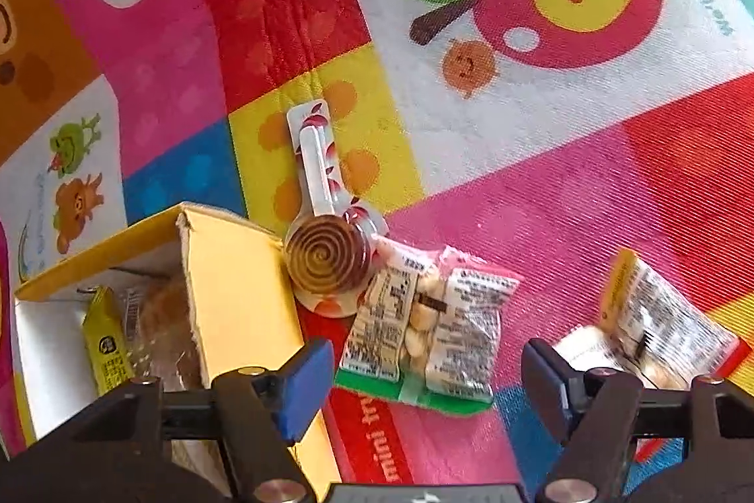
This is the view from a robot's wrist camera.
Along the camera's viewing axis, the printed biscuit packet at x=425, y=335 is 209 millimetres out.
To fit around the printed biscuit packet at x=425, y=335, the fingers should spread 65 millimetres.
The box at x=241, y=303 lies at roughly 199 millimetres from the camera.
